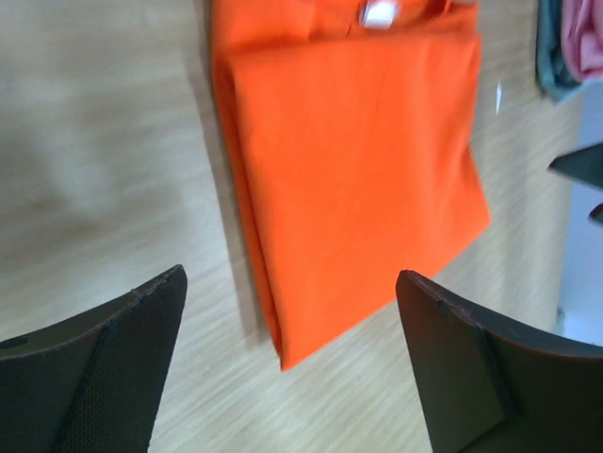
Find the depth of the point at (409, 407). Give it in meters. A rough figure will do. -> ~0.40 meters
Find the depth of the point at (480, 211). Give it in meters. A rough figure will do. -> ~0.32 meters
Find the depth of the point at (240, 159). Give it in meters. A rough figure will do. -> ~0.19 meters
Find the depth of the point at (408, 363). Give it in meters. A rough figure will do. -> ~0.38 meters
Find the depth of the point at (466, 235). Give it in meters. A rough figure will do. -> ~0.31 meters
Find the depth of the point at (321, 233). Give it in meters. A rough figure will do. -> ~0.22 meters
